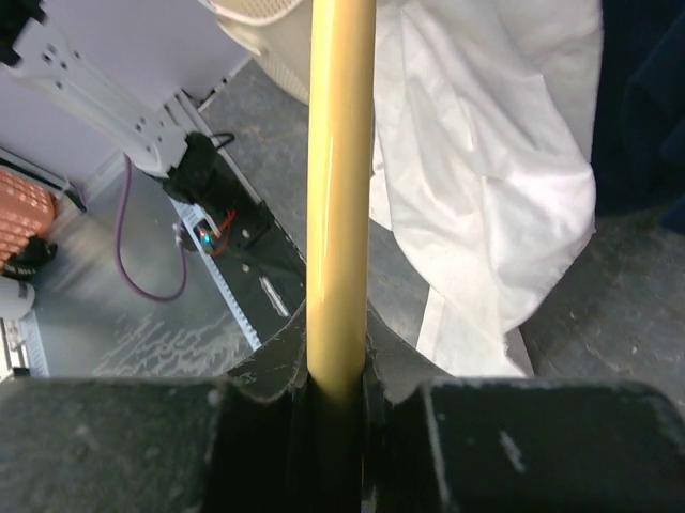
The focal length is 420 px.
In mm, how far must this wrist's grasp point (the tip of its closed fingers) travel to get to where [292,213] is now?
470

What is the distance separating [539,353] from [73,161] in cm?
85.4

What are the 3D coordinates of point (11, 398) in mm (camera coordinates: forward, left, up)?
(34, 27, -11)

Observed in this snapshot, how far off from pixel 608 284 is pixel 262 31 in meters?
0.468

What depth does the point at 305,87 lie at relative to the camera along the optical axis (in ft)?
1.930

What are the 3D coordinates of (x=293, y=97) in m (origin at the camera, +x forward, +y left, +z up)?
(0.684, 0.080, 0.263)

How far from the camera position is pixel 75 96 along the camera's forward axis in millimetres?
396

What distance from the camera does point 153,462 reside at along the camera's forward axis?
3.0 centimetres

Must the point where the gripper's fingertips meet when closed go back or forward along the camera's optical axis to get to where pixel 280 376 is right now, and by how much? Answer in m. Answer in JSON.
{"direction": "back", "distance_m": 0.073}

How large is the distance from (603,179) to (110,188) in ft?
2.646

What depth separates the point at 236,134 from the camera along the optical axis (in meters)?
0.712

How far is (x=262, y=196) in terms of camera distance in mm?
642

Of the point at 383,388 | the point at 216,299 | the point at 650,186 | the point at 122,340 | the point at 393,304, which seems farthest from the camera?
the point at 122,340

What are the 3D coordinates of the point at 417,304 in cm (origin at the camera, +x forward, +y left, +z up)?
(48.9, -8.8, -5.4)

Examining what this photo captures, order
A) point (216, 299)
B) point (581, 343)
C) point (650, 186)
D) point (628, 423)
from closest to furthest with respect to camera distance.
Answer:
point (628, 423) < point (650, 186) < point (581, 343) < point (216, 299)

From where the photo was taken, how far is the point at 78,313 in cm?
71.4

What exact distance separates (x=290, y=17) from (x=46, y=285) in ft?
2.202

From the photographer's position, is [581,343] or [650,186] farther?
[581,343]

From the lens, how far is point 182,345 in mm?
602

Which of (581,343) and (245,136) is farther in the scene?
(245,136)

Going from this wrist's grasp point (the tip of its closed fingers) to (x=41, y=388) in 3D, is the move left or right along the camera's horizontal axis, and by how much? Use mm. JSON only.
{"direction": "left", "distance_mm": 23}

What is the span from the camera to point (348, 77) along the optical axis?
70 millimetres

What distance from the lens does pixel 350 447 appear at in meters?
0.078

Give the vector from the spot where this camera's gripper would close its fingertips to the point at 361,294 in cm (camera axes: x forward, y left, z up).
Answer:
(-7.5, -0.5, 1.0)

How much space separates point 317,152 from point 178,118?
2.702 feet

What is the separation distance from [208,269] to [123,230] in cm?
22.9

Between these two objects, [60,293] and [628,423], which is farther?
[60,293]
